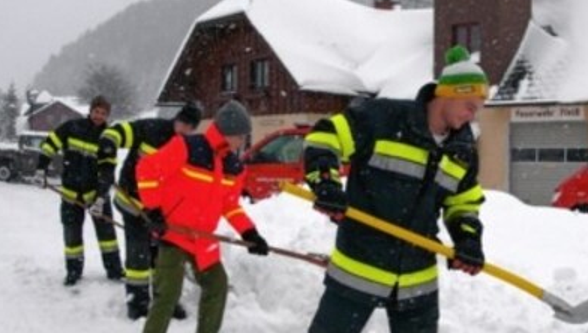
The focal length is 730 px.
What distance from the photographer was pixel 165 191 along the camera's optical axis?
486 centimetres

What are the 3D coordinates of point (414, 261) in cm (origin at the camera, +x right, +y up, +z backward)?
(59, -47, -355)

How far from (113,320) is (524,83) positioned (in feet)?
59.9

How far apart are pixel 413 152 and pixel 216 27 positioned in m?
26.3

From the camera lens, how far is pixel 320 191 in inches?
137

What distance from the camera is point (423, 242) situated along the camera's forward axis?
3516 mm

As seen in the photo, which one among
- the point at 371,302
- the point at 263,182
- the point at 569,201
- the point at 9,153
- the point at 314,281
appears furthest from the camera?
the point at 9,153

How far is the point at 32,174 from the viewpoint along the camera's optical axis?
23508 mm

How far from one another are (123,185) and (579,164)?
56.6ft

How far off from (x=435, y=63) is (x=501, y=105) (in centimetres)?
307

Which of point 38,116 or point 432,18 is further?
point 38,116

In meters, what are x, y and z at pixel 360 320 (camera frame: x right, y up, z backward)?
(0.33, -0.76, -3.56)

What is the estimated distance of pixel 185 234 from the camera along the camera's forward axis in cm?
477

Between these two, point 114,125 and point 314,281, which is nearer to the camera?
point 314,281

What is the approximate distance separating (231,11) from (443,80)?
81.1ft

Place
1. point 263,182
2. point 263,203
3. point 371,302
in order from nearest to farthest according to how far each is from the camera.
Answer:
point 371,302 < point 263,203 < point 263,182

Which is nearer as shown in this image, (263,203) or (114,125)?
(114,125)

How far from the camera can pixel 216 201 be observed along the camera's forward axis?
16.3ft

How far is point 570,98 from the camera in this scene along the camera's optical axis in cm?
2032

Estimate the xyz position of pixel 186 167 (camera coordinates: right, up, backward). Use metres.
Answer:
(-0.70, -0.01, -4.88)

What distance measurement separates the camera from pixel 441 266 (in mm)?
5578

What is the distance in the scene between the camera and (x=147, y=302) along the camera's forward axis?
6138 mm

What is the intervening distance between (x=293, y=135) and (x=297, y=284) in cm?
630
